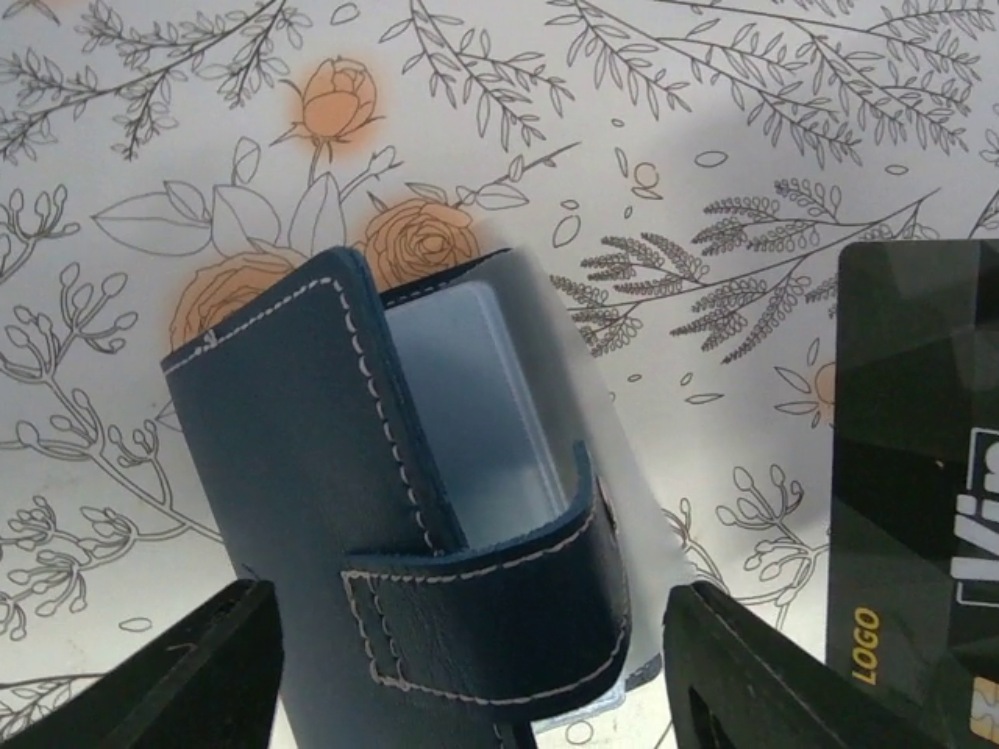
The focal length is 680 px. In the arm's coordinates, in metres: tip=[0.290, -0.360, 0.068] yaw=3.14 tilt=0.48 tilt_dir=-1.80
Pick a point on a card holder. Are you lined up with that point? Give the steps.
Card holder: at (458, 638)
Where the gripper would land: (476, 616)
Error right in the image ≈ -0.004 m
Error up in the image ≈ 0.002 m
Image right, in the arm's axes = (cos(yaw), sin(yaw)) = (cos(3.14), sin(3.14)) = (-1.000, 0.002)
Image up, in the arm's axes = (-sin(yaw), cos(yaw)) = (-0.002, -1.000)
Move = error right × image right + error up × image up = -0.004 × (-1.000, 0.002) + 0.002 × (-0.002, -1.000) = (0.004, -0.002) m
Target = tip + move = (0.290, -0.360) + (0.004, -0.002) = (0.294, -0.362) m
Length of the move = √(0.004² + (-0.002)²) = 0.004 m
Lined up (within 0.02 m)? 0.004 < 0.02, so yes
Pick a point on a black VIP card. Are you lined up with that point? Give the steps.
Black VIP card: at (977, 436)
Where the gripper would land: (476, 616)
Error right in the image ≈ 0.074 m
Error up in the image ≈ 0.024 m
Image right, in the arm's axes = (cos(yaw), sin(yaw)) = (cos(3.14), sin(3.14)) = (-1.000, 0.002)
Image up, in the arm's axes = (-sin(yaw), cos(yaw)) = (-0.002, -1.000)
Move = error right × image right + error up × image up = 0.074 × (-1.000, 0.002) + 0.024 × (-0.002, -1.000) = (-0.074, -0.024) m
Target = tip + move = (0.290, -0.360) + (-0.074, -0.024) = (0.216, -0.384) m
Length of the move = √((-0.074)² + (-0.024)²) = 0.078 m
Lined up (within 0.02 m)? 0.078 ≥ 0.02, so no
